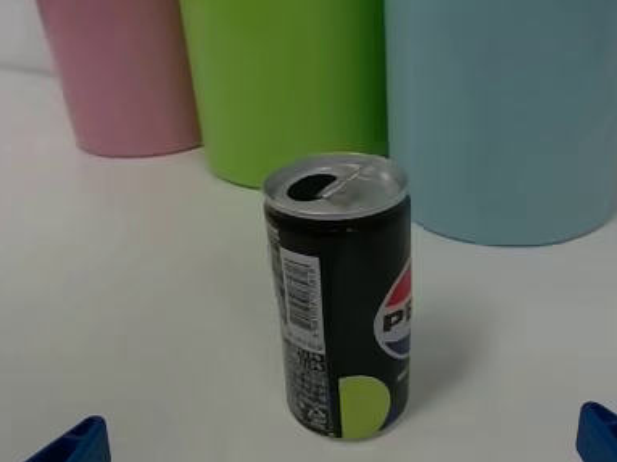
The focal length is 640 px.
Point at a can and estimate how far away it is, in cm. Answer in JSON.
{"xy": [339, 247], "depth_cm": 20.9}
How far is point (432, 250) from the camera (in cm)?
37.9
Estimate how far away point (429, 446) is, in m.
0.25
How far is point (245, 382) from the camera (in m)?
0.29
